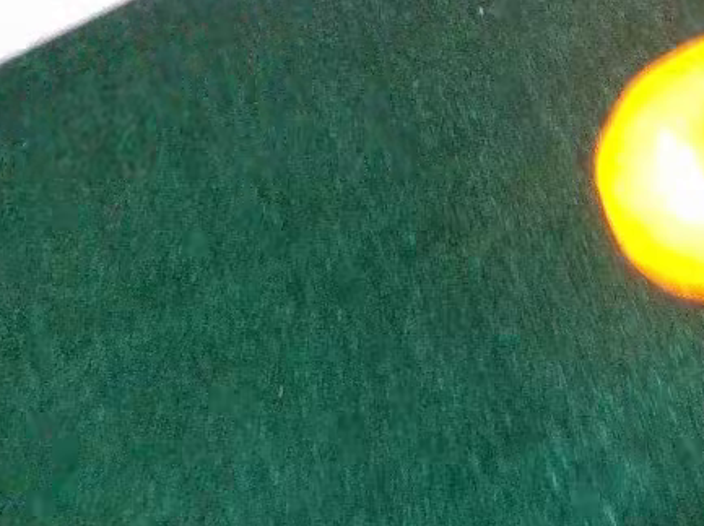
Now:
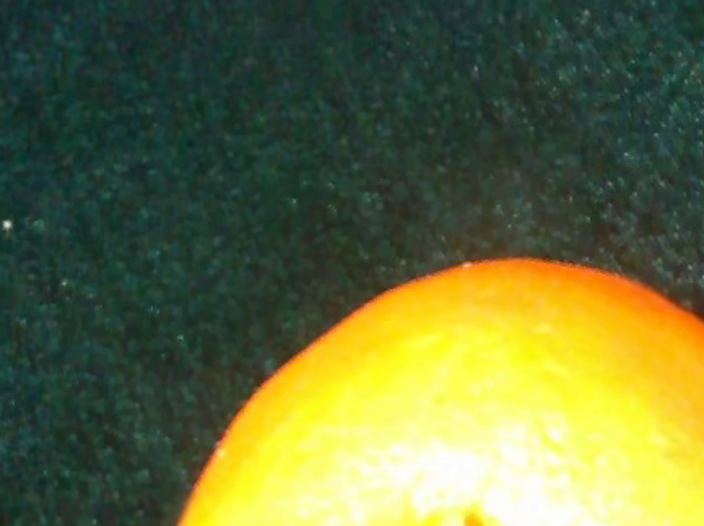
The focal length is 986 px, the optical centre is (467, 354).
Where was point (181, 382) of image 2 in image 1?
[558, 97]
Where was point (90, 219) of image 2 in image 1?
[516, 16]
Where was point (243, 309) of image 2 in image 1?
[590, 66]
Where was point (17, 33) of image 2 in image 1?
out of view
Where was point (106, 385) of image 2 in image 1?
[521, 96]
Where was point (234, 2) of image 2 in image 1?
out of view
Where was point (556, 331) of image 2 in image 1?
out of view
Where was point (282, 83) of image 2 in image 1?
out of view
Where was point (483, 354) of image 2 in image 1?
out of view
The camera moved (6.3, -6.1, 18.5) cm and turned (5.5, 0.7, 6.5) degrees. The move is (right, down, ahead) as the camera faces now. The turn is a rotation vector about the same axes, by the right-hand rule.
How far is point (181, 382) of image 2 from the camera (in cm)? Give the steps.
In image 1: (558, 97)
Lens distortion: small
Without the rotation = (558, 97) rotated by (-5.5, -0.7, -6.5) degrees = (520, 188)
Parallax in x = 520 − 181 = 339 px
Pixels from centre = 520 − 467 = 53 px
Depth = (focal length × move right − pixels from centre × move ahead) / parallax = (986 × 6.3 − 53 × 18.5) / 339 = (6211.8 − 980.5) / 339 = 5231.3 / 339 = 15.4 cm
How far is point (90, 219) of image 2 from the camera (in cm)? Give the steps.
In image 1: (516, 16)
Lens distortion: small
Without the rotation = (516, 16) rotated by (-5.5, -0.7, -6.5) degrees = (471, 116)
Parallax in x = 471 − 90 = 381 px
Pixels from centre = 471 − 467 = 4 px
Depth = (focal length × move right − pixels from centre × move ahead) / parallax = (986 × 6.3 − 4 × 18.5) / 381 = (6211.8 − 74) / 381 = 6137.8 / 381 = 16.1 cm
